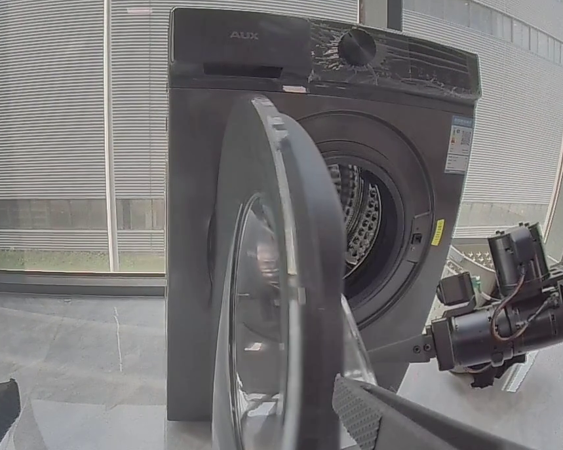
Work out how far the spot at pixel 14,130 is from the camera's viewpoint. Use centimetres. Digits only.
87.9
Distance of the spot at pixel 472,162 from the lens? Use centimetres. Digits only.
154.4
What's the camera depth reading for the spot at pixel 368,267? Use centimetres. Digits only.
73.2
If you measured straight from the spot at pixel 368,267 to the spot at pixel 42,335 with a ruler, what would you get? Use centimetres. Digits only.
93.4
From the camera, how far is the spot at pixel 202,122? Use centimetres. Digits only.
48.1
